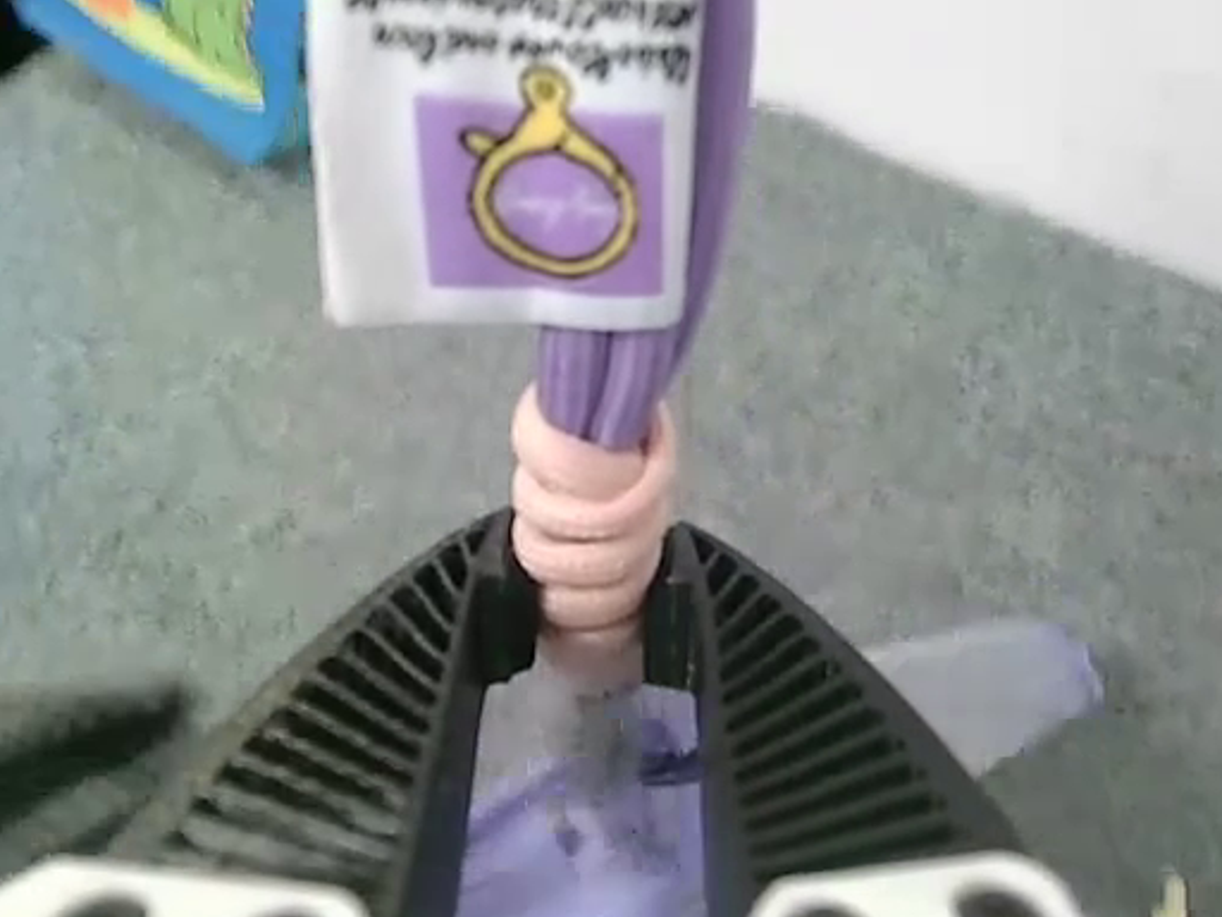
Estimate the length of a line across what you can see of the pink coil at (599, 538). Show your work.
True span ≈ 1.6 cm
Edges: (514, 538), (664, 538)
Span in the image = 664 - 514 = 150 px
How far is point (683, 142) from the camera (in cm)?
8.6
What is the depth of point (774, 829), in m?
0.084
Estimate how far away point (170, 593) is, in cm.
39.6
